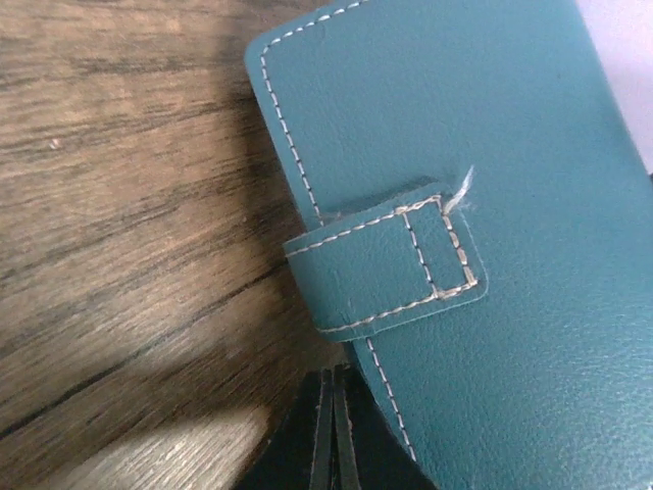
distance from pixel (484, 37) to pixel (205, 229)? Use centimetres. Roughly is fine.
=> approx. 6 cm
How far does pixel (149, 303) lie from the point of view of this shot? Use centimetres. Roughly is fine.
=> approx. 7 cm
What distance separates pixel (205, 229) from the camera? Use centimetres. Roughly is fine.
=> approx. 8 cm
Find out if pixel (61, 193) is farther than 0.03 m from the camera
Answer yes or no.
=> yes
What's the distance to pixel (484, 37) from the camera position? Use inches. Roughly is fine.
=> approx. 3 in
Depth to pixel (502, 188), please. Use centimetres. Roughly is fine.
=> approx. 7 cm
